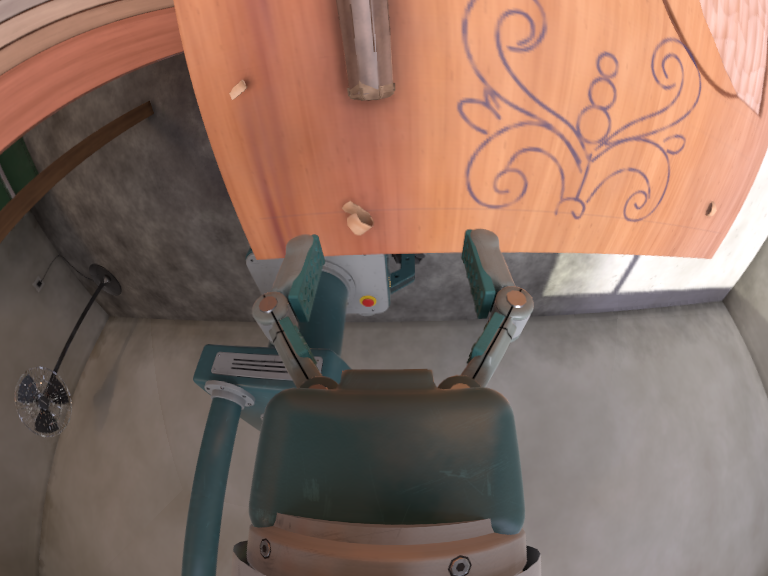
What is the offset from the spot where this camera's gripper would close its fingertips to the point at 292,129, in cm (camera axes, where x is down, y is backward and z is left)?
(-8.8, -5.0, 6.3)

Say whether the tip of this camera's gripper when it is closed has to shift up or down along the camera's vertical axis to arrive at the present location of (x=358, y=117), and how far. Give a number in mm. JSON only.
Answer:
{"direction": "up", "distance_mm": 91}

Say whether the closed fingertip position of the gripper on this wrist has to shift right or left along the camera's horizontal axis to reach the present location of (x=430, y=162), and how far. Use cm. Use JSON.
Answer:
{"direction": "right", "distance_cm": 2.8}

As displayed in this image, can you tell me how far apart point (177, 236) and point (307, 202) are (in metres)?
1.419

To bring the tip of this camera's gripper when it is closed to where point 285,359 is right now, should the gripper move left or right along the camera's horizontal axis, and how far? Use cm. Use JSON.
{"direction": "left", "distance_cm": 3.2}

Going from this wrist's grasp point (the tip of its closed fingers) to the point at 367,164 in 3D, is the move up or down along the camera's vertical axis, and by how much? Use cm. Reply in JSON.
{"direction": "up", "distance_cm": 6.9}

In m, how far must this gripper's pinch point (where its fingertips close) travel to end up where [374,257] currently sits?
0.596

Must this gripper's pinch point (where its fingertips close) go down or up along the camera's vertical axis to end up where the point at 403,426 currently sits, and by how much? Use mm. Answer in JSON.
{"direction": "down", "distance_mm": 42}

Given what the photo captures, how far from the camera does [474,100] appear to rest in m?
0.152

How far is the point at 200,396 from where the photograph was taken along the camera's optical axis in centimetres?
139.7

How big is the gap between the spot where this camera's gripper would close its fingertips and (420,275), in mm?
1300

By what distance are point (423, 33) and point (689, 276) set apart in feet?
8.049

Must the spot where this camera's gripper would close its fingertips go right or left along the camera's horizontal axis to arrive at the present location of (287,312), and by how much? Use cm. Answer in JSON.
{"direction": "left", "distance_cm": 3.5}

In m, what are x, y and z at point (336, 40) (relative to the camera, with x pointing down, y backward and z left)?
(-0.140, -0.127, 0.027)

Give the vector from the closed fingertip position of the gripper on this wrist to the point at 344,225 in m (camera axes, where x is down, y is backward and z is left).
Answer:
(-0.034, -0.109, 0.034)

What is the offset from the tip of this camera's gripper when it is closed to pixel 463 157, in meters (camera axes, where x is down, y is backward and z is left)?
(-0.073, -0.063, -0.050)

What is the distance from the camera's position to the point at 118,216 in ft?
3.623

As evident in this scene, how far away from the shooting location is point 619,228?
21.3 centimetres

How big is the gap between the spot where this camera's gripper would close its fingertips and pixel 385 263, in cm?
62.5

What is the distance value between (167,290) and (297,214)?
73.08 inches
